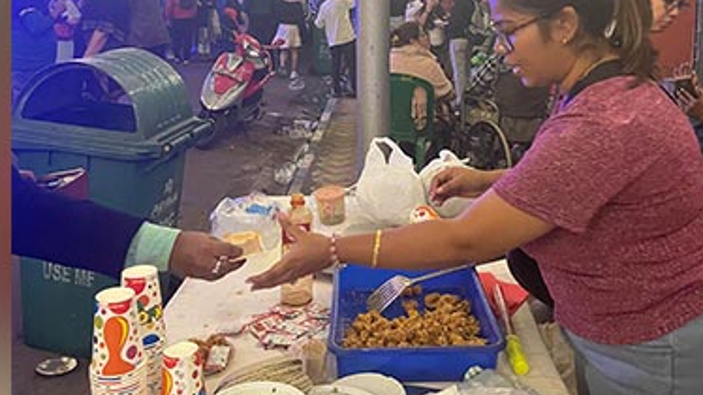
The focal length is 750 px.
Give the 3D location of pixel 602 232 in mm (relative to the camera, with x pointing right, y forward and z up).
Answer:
(516, 1535, -67)

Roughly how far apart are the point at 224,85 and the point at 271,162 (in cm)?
65

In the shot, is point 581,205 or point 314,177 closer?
point 581,205

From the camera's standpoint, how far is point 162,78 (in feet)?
11.3

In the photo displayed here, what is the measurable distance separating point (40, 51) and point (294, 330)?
2.89 ft

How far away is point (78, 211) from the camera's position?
5.61ft

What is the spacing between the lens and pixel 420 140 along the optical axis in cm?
457

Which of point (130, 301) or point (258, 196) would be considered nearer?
point (130, 301)

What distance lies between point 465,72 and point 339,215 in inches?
120

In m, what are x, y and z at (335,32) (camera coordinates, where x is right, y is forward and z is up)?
(-0.10, 4.82, 1.09)

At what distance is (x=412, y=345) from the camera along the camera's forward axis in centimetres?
169

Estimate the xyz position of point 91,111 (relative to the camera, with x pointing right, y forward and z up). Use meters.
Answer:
(-1.12, 3.27, 0.38)

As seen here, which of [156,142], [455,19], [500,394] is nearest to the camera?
[500,394]

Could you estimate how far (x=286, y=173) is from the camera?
5.00 meters

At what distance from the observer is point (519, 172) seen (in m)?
1.50

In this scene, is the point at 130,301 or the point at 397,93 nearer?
the point at 130,301

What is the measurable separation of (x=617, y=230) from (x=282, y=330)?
0.84 meters

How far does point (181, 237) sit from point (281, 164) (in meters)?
3.28

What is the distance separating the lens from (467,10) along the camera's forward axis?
18.2ft

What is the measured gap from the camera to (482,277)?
6.90 ft

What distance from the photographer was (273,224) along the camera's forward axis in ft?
8.28

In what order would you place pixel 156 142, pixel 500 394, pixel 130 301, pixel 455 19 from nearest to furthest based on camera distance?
1. pixel 130 301
2. pixel 500 394
3. pixel 156 142
4. pixel 455 19

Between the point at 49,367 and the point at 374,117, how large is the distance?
5.72 ft
